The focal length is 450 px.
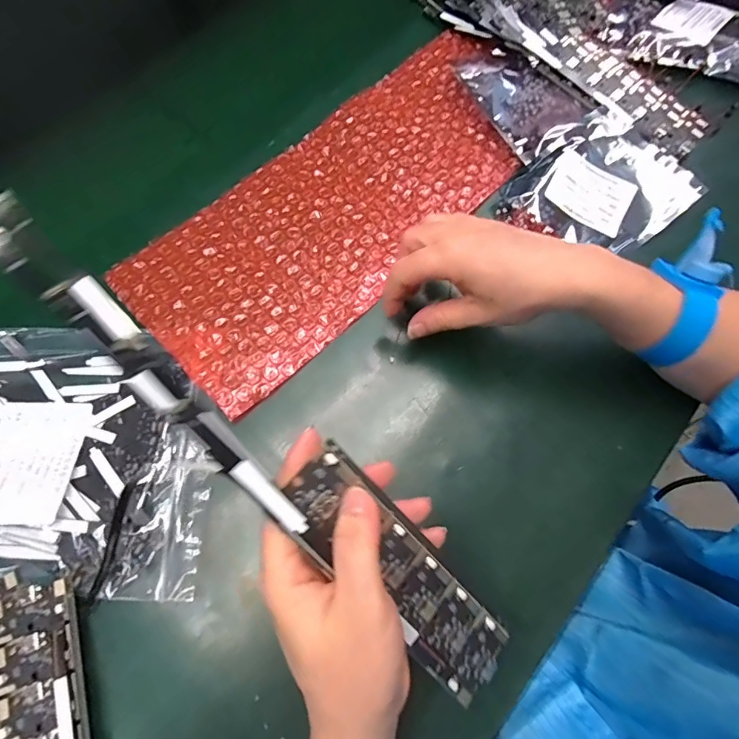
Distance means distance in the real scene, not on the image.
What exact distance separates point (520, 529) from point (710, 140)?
339 mm

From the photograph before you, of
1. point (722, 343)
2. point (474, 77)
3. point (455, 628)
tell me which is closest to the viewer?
point (455, 628)

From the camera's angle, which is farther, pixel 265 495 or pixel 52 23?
pixel 52 23

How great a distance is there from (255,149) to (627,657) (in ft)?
3.07

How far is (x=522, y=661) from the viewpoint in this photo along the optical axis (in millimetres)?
233

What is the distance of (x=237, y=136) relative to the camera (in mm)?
867

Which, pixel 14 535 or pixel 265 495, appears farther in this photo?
pixel 14 535

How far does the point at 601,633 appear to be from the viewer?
26.5 cm

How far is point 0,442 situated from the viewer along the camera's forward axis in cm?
25.7

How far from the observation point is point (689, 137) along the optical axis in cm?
34.3

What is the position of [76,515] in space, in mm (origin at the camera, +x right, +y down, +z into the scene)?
(-160, 80, 243)

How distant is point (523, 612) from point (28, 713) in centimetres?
24.9

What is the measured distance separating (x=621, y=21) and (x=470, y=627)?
0.49 meters

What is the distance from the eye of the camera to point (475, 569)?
0.25m

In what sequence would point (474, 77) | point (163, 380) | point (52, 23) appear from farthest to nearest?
point (52, 23) → point (474, 77) → point (163, 380)

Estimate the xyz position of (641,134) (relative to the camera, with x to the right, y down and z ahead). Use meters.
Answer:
(0.207, -0.179, 0.341)

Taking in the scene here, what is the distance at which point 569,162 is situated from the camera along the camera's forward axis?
0.33m

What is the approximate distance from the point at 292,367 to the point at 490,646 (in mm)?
182

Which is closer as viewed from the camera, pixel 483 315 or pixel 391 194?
pixel 483 315

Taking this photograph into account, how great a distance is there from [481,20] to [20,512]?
0.49 metres

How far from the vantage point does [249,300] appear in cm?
29.4

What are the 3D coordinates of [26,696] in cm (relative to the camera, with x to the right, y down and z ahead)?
(-16.6, 15.9, 21.7)

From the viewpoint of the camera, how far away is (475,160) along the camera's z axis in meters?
0.34
